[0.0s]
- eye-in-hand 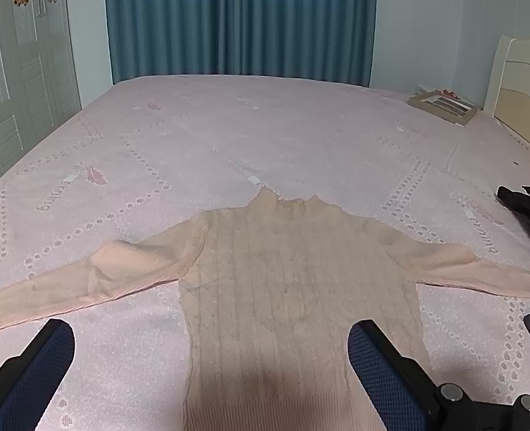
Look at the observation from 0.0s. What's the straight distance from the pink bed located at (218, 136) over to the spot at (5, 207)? My estimate is 61.0 centimeters.
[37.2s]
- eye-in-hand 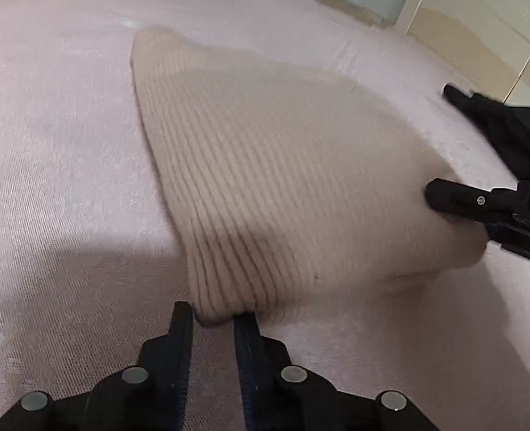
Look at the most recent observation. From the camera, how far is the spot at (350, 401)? About 7.1 centimeters from the camera.
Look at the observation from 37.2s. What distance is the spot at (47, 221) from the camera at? 14.4 centimeters.
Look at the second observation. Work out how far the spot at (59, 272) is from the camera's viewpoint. Roughly 13.0 centimeters from the viewpoint.
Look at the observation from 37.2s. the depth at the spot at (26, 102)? That's 20.4 centimeters.
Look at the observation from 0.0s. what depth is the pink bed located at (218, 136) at I'd estimate 93.1 centimeters.
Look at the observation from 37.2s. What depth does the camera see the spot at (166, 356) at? Approximately 7.9 centimeters.
